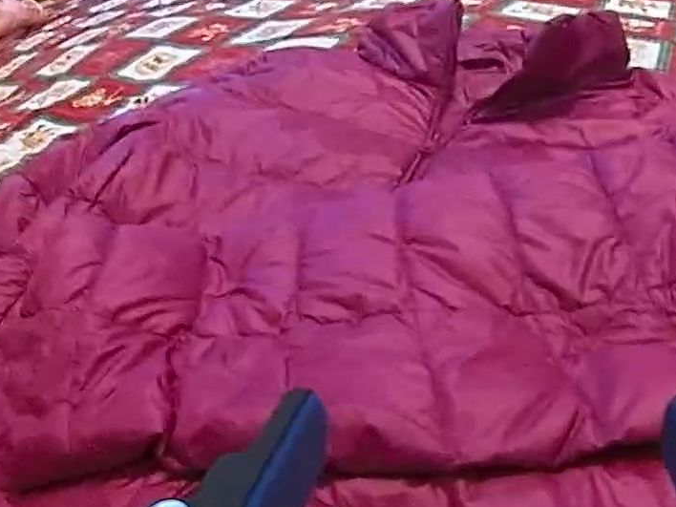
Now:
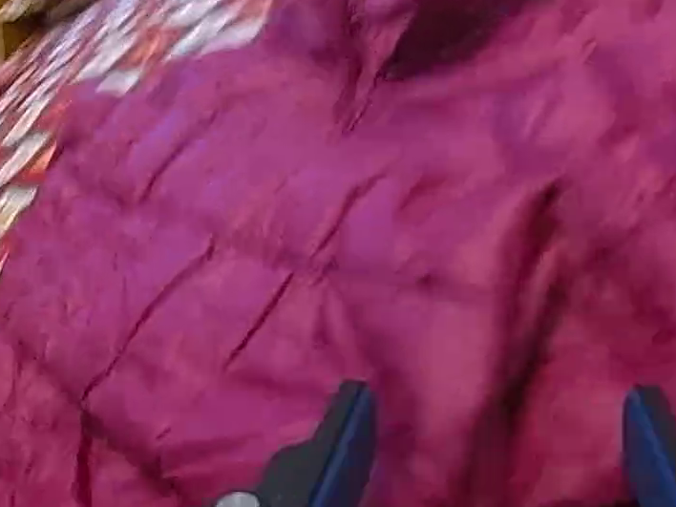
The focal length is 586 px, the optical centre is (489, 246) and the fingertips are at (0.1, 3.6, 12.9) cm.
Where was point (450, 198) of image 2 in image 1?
[556, 217]
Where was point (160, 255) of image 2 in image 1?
[242, 210]
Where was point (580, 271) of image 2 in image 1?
[659, 288]
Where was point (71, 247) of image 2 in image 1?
[138, 185]
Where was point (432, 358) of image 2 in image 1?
[521, 335]
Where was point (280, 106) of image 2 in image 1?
[371, 114]
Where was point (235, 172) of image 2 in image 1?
[327, 157]
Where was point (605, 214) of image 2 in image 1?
out of view
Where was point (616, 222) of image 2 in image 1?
out of view
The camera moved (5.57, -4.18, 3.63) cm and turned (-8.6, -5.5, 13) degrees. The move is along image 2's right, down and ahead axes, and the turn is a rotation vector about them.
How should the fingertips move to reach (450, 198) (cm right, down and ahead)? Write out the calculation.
Same point in image 1: (556, 217)
Lens distortion: small
Corrected for the turn = (556, 217) rotated by (8.6, 5.5, -13) degrees = (597, 106)
Disparity in x = 597 − 450 = 147 px
Pixels from centre = 597 − 489 = 108 px
Depth = (focal length × move right − pixels from centre × move ahead) ÷ disparity = (586 × 5.57 − 108 × 3.63) ÷ 147 = (3264.02 − 392.04) ÷ 147 = 2871.98 ÷ 147 = 19.5 cm
Right of the camera = (x − centre x) × depth ÷ focal length = (450 − 489) × 19.5 ÷ 586 = -1.3 cm
Down from the camera = (y − centre y) × depth ÷ focal length = (198 − 246) × 19.5 ÷ 586 = -1.6 cm
Offset = (right, down, depth) − fingertips = (-1.3, -1.6, 19.5) − (0.1, 3.6, 12.9) = (-1.4, -5.2, 6.6) cm
Between the fingers? no
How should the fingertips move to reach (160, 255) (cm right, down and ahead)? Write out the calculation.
Same point in image 1: (242, 210)
Lens distortion: too large to triangulate
Estimated depth ≈ 22.8 cm
Right of the camera ≈ -14.4 cm
Down from the camera ≈ 0.4 cm
Offset = (right, down, depth) − fingertips = (-14.4, 0.4, 22.8) − (0.1, 3.6, 12.9) = (-14.5, -3.2, 9.9) cm
Between the fingers? no
